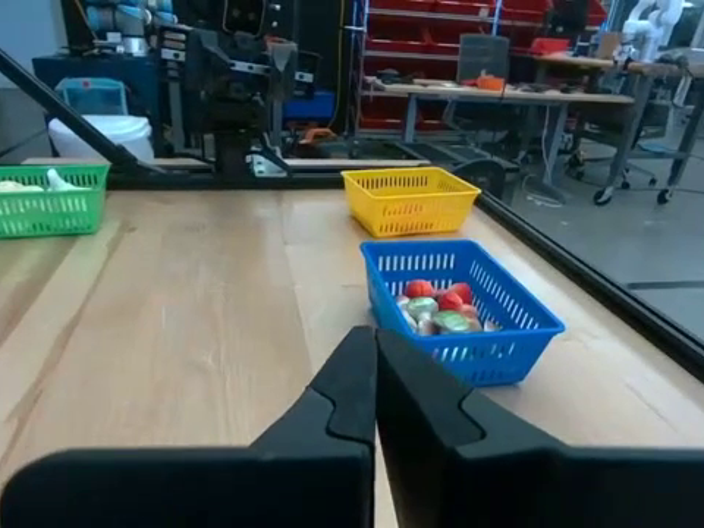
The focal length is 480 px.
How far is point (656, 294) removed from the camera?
238.4 centimetres

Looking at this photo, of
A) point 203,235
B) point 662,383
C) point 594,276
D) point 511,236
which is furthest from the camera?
point 511,236

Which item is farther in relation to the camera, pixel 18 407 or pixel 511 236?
pixel 511 236

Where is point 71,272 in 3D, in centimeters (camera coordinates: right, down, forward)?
(-28.1, 0.8, 45.9)

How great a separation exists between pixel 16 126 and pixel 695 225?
16.582 feet

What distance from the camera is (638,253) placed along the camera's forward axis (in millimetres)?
2800

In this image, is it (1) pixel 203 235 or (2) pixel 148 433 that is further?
(1) pixel 203 235

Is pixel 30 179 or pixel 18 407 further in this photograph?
pixel 30 179

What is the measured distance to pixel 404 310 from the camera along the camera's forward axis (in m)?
0.402

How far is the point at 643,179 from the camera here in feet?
13.338

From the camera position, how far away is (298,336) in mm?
393

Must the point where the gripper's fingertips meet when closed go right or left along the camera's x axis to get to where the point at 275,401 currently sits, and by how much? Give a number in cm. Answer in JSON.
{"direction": "left", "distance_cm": 5.8}

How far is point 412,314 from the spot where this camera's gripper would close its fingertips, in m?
0.296

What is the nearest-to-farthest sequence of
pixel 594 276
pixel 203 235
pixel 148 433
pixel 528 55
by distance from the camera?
1. pixel 148 433
2. pixel 594 276
3. pixel 203 235
4. pixel 528 55

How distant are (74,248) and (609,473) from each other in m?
0.572

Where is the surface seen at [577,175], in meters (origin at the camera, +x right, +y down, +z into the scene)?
(1.943, -0.768, 4.218)

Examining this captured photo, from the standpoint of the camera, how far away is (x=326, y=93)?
4.230m

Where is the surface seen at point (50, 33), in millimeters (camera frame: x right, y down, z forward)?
(-2322, -1778, 3523)

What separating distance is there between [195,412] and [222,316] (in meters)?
0.117

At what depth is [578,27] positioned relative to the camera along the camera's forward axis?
4.192 meters

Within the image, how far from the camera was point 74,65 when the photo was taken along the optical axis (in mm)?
2442

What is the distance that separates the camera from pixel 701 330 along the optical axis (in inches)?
83.17

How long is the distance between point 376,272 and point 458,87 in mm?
3278

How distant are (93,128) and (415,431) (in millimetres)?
730

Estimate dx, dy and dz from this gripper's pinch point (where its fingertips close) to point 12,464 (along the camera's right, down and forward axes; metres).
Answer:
(-0.199, 0.095, 0.149)

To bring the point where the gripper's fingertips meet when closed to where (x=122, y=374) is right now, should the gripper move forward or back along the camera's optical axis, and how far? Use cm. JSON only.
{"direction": "forward", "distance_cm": 22.3}

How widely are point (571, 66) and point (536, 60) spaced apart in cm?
27.6
